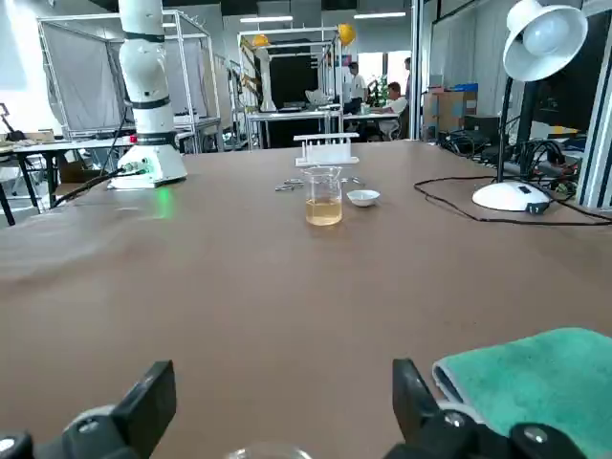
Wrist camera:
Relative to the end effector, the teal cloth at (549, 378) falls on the right.
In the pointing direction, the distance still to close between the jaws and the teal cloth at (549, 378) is 5 inches.
